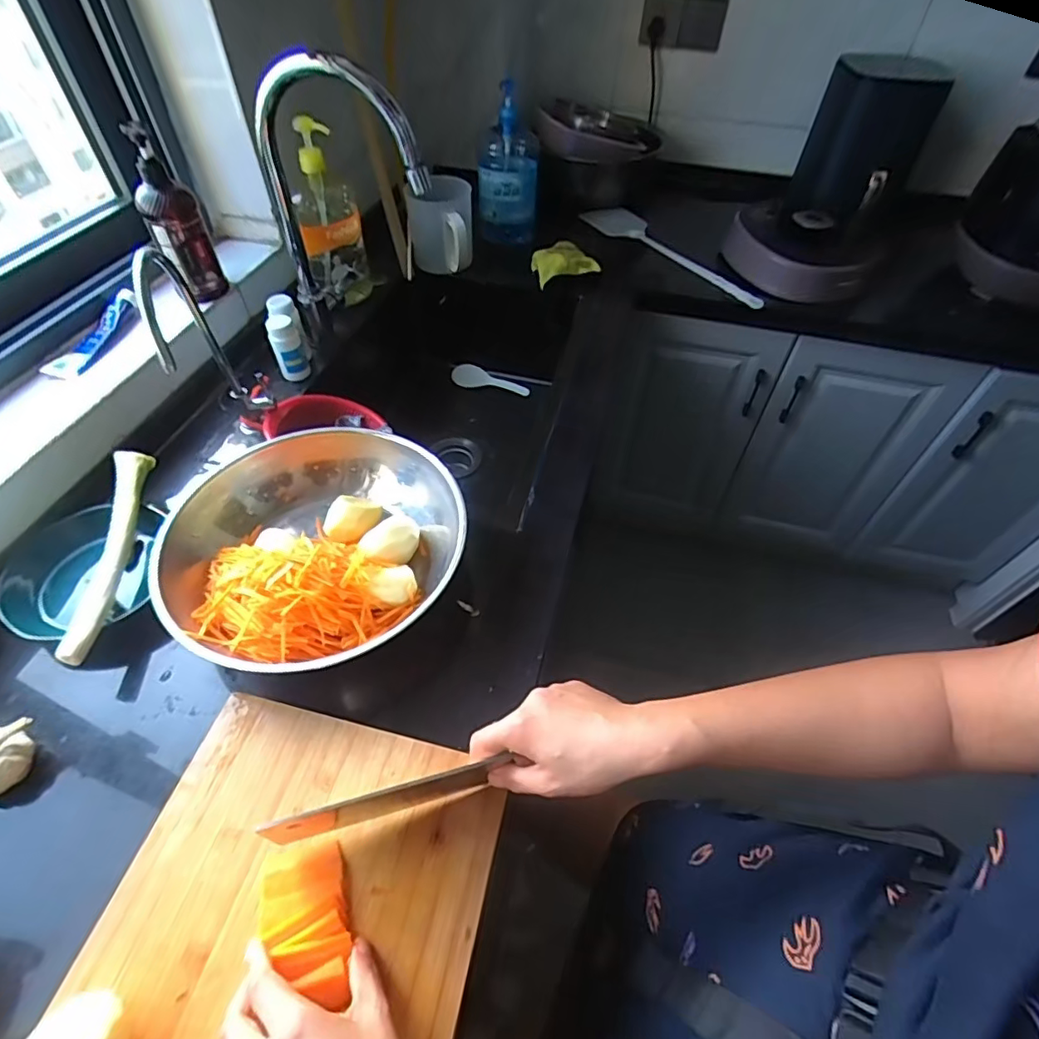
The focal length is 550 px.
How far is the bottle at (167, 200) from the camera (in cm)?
76.0
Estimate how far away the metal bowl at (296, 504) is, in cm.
60.2
